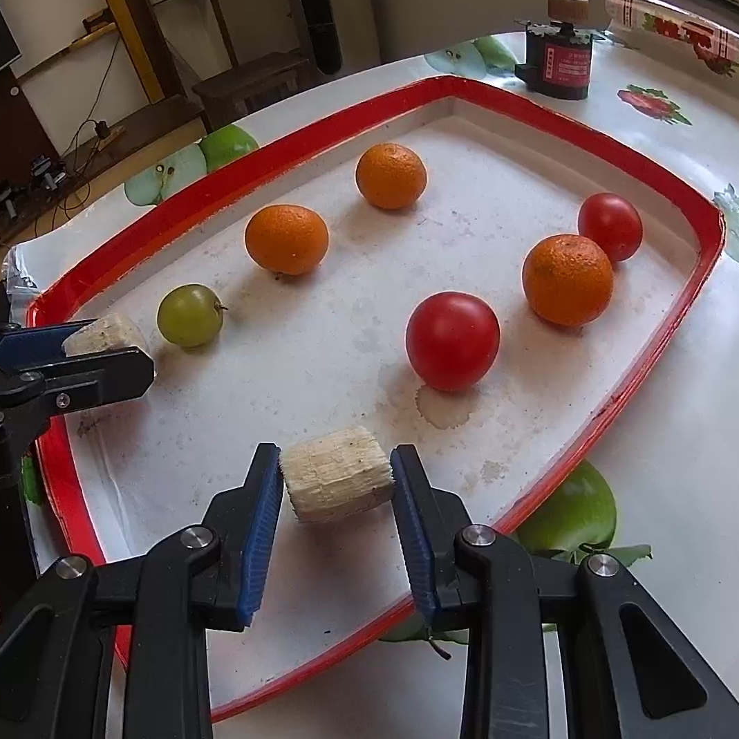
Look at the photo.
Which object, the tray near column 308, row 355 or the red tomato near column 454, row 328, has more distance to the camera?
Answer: The tray
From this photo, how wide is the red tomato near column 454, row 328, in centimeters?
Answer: 3.1 centimeters
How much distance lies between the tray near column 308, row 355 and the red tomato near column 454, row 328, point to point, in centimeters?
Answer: 6.0 centimeters
